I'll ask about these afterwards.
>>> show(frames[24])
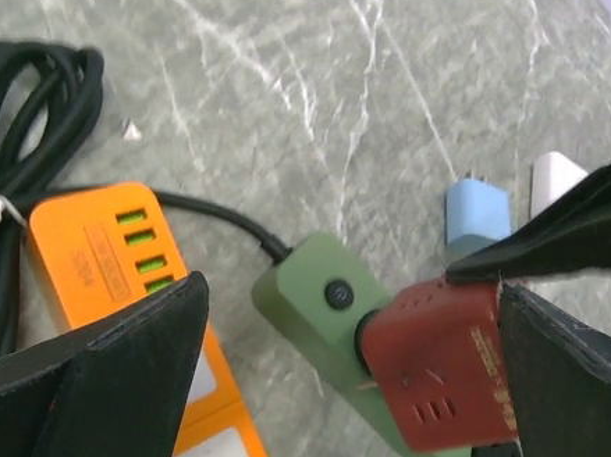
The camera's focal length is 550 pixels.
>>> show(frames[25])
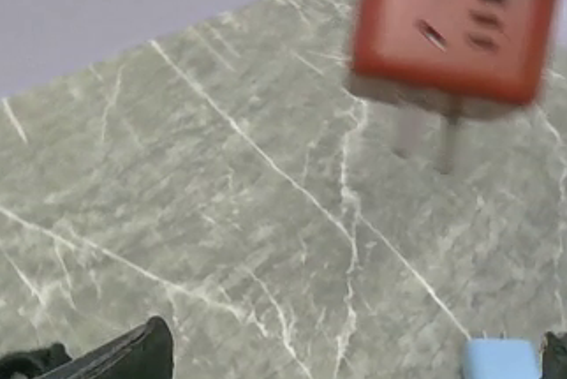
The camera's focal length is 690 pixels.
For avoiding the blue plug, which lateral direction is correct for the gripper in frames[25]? left
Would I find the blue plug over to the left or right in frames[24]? right
